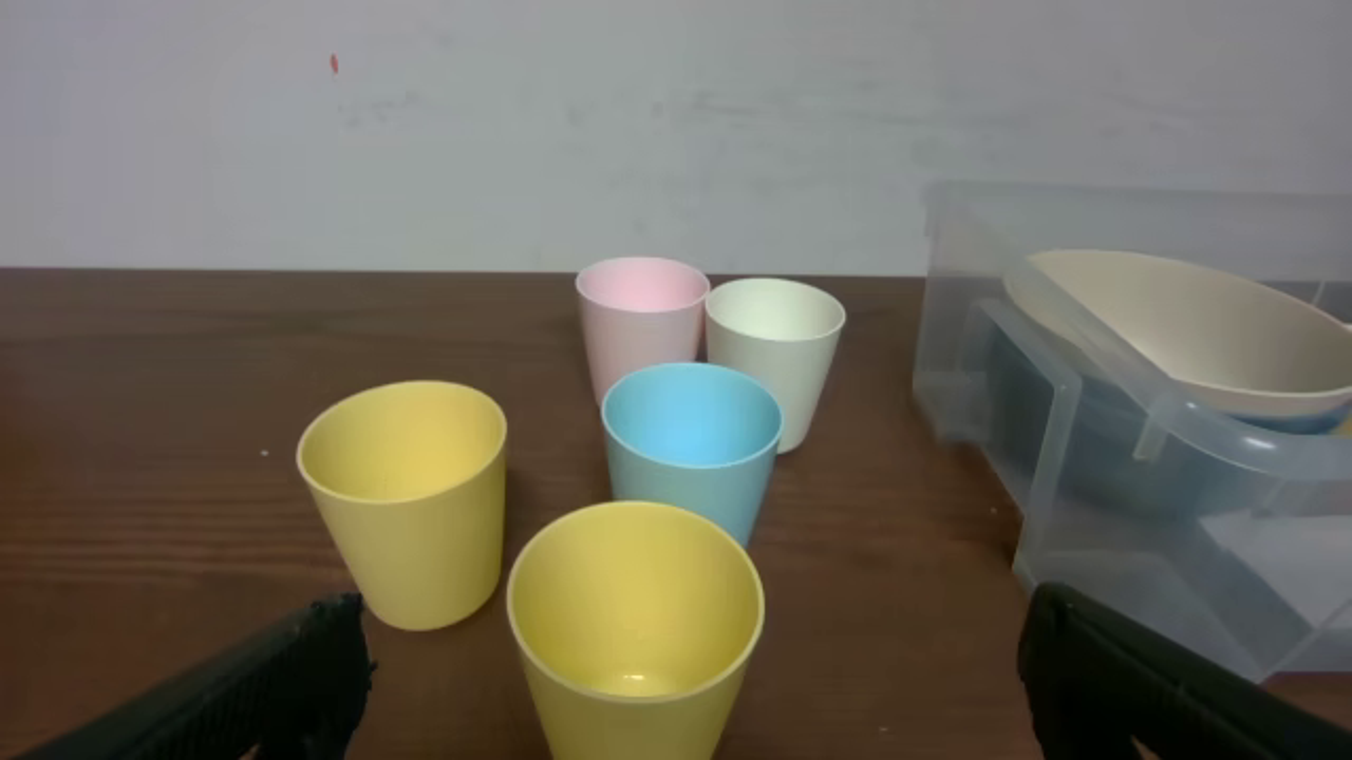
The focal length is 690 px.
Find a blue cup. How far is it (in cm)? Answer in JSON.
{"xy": [691, 419], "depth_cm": 32.2}
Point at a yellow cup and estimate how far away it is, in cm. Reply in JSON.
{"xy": [402, 454], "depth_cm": 29.3}
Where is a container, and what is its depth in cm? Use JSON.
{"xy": [1186, 503], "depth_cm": 23.7}
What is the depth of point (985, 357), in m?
0.36
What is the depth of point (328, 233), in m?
0.57
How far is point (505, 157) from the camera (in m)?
0.54
